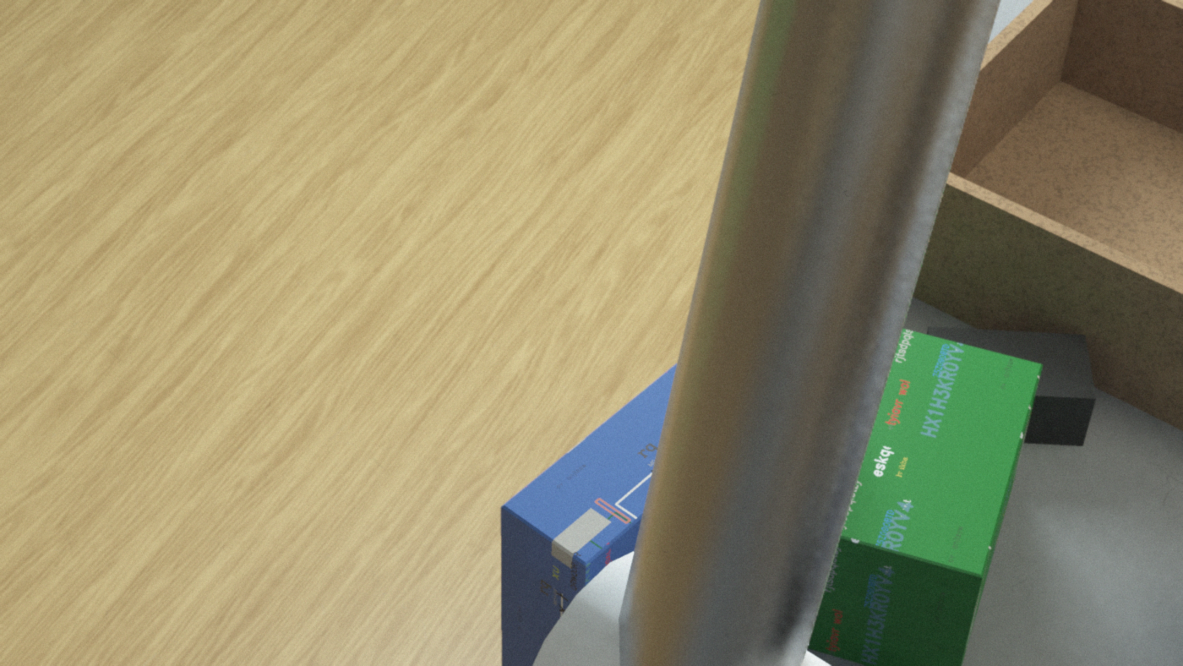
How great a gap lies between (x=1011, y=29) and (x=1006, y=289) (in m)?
0.15

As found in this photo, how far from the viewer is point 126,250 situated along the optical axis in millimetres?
2047

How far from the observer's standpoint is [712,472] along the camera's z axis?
558mm

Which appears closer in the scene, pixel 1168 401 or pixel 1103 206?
pixel 1168 401

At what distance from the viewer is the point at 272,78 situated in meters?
2.24

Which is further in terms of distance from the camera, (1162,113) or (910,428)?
(1162,113)

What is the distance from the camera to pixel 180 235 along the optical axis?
2.06 m

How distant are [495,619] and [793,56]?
1.29 metres

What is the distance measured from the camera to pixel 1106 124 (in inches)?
44.24

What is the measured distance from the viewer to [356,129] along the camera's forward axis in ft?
7.17

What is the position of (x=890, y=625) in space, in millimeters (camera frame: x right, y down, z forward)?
(118, 116, 850)

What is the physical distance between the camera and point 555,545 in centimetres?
68.7

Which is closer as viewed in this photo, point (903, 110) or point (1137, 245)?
point (903, 110)

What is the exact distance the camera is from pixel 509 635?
29.22 inches

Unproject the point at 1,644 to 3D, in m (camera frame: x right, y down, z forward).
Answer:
(-0.472, 0.249, 1.713)

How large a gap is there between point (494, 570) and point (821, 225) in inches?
51.03

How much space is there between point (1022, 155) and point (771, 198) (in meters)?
0.62
